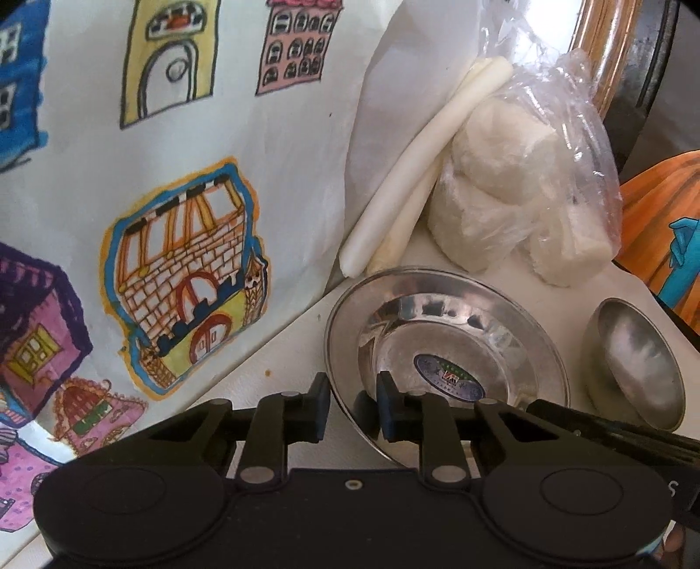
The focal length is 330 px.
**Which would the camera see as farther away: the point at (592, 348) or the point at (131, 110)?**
The point at (592, 348)

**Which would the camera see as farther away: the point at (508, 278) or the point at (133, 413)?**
The point at (508, 278)

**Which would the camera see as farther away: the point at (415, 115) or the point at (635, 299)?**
The point at (635, 299)

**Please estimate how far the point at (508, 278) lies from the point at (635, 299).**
23.3 cm

